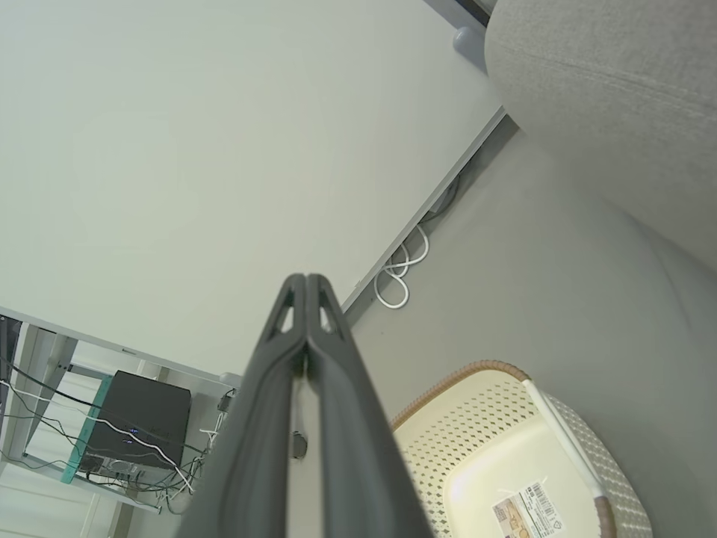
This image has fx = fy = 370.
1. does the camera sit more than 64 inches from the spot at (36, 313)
no
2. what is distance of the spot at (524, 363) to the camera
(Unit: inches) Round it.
The depth is 23 inches.
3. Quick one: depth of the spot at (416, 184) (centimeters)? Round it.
Estimated at 79 centimeters.
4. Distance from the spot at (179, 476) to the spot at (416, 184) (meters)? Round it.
I'd say 1.79 meters.
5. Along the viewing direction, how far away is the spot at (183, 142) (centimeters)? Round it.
63 centimeters or so.
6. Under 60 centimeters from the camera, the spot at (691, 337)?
yes
